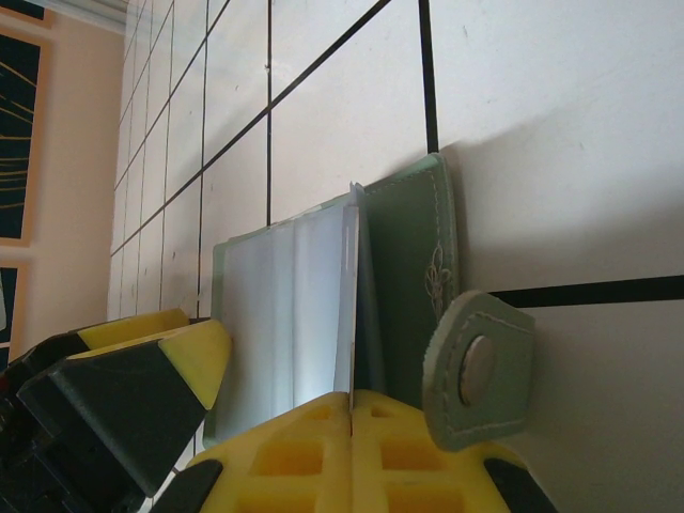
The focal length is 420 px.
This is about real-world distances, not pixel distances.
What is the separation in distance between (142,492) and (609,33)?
0.657 feet

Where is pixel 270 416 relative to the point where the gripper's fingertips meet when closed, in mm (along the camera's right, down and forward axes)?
(-31, 28, 76)

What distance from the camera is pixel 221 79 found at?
0.264 meters

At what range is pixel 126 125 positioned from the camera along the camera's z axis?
0.575 meters

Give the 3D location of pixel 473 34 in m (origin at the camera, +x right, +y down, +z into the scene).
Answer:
(0.034, -0.058, 0.107)

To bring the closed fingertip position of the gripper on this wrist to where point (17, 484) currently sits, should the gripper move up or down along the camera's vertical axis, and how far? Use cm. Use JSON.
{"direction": "down", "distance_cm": 4.7}

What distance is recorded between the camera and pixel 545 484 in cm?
8.4

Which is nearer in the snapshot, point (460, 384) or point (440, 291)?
point (460, 384)

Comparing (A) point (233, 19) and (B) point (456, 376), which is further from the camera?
(A) point (233, 19)

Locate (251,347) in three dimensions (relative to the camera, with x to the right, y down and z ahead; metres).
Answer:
(-0.040, 0.039, 0.188)

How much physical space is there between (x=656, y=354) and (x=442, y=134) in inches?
2.77

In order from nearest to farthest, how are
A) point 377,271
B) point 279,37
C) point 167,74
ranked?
point 377,271
point 279,37
point 167,74

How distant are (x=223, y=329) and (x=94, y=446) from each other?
68 mm

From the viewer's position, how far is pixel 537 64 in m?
0.092

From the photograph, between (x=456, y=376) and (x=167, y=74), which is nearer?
(x=456, y=376)

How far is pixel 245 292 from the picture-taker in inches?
7.86

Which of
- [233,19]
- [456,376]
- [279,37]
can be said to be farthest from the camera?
[233,19]

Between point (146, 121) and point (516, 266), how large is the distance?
0.467 metres

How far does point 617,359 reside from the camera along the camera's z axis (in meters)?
0.076

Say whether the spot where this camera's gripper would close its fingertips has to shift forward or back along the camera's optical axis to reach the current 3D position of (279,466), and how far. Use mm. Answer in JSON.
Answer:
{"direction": "back", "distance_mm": 21}

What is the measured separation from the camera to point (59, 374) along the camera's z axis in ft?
0.473

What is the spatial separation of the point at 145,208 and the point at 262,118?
10.66 inches

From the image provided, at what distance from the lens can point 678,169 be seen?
0.070 meters

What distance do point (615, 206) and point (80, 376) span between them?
6.54 inches

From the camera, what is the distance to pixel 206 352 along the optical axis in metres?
0.181

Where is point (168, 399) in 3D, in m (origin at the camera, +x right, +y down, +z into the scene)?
(-0.067, 0.054, 0.163)

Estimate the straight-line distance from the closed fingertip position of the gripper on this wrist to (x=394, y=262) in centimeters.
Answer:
4.5
